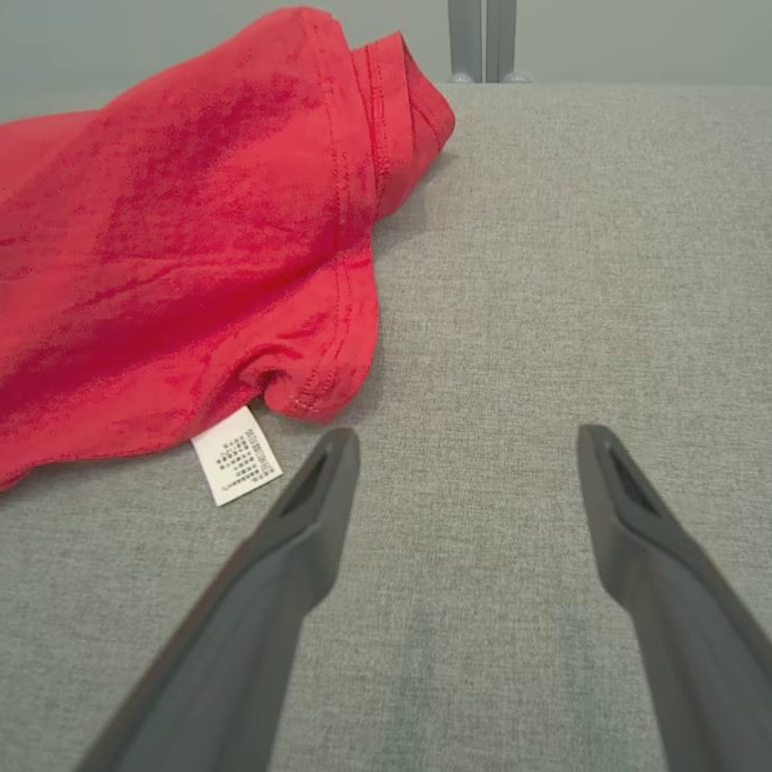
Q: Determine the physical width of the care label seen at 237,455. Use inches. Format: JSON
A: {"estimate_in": 1.0}
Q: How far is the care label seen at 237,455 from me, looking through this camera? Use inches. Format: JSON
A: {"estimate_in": 8.2}
